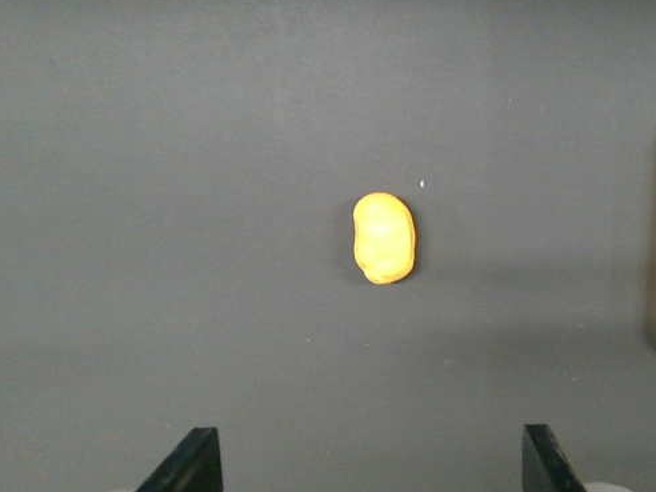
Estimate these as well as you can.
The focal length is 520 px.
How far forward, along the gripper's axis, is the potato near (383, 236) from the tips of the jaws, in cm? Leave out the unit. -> 35.4
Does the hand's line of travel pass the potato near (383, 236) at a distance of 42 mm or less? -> no
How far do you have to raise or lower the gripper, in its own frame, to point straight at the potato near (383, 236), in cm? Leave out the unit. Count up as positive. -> 5.9
